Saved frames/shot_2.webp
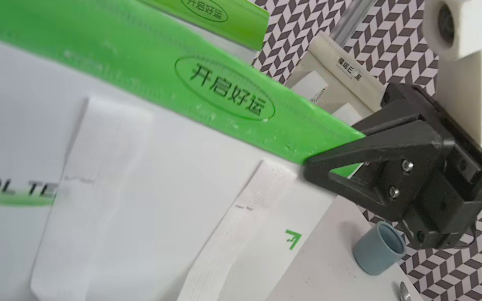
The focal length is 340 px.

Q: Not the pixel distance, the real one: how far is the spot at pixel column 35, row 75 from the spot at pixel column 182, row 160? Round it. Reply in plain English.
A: Close to 7 centimetres.
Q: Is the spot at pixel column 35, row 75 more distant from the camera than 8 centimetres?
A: Yes
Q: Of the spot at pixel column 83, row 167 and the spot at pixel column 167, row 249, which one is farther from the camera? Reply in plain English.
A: The spot at pixel column 167, row 249 is more distant.
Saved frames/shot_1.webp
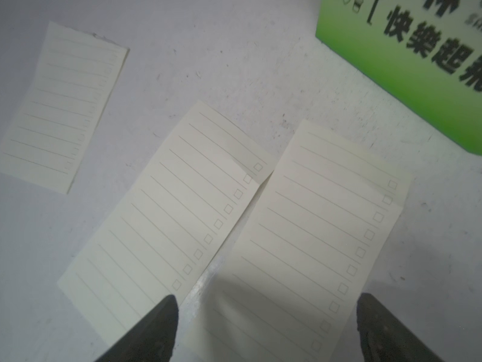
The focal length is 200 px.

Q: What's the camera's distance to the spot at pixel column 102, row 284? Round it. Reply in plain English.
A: The spot at pixel column 102, row 284 sits about 13 centimetres away.
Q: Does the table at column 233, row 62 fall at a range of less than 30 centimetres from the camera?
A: Yes
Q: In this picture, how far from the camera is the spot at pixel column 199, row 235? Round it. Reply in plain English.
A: About 12 centimetres.
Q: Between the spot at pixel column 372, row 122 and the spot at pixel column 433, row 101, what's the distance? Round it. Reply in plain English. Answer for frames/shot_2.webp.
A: Approximately 5 centimetres.
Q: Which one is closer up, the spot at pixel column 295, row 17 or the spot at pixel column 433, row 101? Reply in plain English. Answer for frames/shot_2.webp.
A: the spot at pixel column 433, row 101
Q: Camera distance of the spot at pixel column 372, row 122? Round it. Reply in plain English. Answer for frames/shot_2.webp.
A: Roughly 21 centimetres.
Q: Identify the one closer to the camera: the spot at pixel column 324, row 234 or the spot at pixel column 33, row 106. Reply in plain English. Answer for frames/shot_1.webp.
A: The spot at pixel column 324, row 234.
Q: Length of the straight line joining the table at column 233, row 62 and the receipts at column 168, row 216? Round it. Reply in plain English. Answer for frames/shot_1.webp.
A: That's roughly 11 centimetres.
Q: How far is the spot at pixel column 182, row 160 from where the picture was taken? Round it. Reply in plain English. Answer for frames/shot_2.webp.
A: 18 centimetres from the camera.
